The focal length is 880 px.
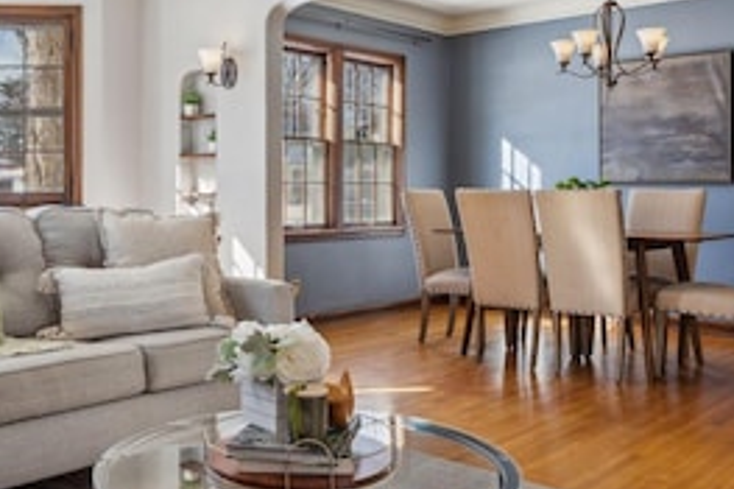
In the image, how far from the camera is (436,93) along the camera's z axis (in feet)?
26.4

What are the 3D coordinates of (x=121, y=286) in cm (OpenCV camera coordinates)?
(-93, 16, 327)

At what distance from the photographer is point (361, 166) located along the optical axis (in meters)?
7.39

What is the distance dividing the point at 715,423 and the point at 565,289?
3.54 feet

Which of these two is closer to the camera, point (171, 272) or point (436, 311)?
point (171, 272)

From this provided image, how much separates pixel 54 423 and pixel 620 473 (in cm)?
204

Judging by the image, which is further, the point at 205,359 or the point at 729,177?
the point at 729,177

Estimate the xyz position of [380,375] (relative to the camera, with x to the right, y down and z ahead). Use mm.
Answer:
(59, 708, 4914)

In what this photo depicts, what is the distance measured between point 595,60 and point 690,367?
2.54 meters

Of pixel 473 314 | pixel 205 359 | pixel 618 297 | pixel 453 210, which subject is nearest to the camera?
pixel 205 359

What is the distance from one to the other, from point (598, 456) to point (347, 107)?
4.24 m

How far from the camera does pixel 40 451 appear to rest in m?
2.73

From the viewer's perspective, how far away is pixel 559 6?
736 centimetres

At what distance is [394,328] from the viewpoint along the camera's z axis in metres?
6.56

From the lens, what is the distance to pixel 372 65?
7.43m

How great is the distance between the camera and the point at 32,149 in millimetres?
5403

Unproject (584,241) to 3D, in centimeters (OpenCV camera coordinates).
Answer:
(112, -3, 482)

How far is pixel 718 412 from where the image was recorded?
14.3 feet

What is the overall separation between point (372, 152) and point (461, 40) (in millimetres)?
1456

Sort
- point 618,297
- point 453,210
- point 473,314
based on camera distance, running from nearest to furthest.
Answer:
point 618,297, point 473,314, point 453,210

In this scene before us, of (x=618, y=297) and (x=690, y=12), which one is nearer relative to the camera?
(x=618, y=297)

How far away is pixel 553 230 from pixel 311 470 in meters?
3.21

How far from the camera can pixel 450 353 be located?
5577 millimetres
